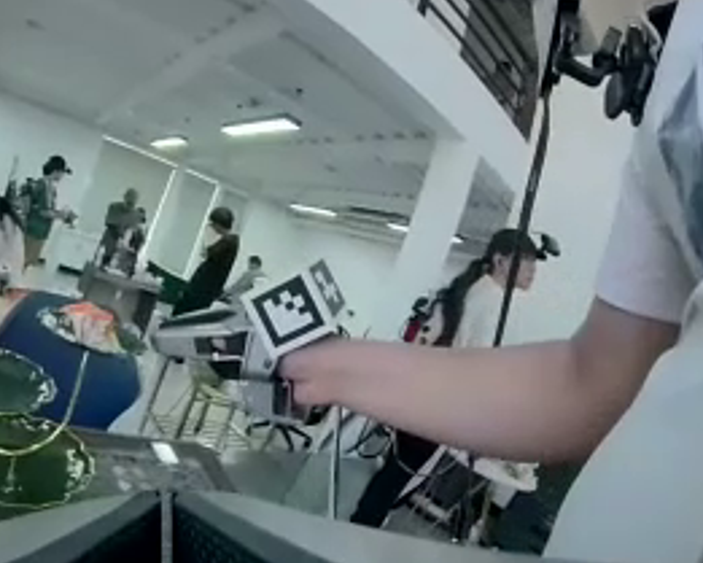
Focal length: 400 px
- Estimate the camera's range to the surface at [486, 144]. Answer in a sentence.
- I'd say 3.17 metres.
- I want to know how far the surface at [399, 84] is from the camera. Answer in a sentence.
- The camera is 2.51 metres from the surface at [399, 84].
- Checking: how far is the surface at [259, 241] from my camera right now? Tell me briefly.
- Maybe 5.13 metres.
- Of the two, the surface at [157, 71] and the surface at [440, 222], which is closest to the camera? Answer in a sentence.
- The closer one is the surface at [440, 222].
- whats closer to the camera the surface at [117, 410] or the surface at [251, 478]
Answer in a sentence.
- The surface at [117, 410] is nearer the lens.
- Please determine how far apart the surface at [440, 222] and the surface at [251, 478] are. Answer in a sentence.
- They're about 2.05 metres apart.
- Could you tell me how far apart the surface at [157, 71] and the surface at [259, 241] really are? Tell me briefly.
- 2.40 metres
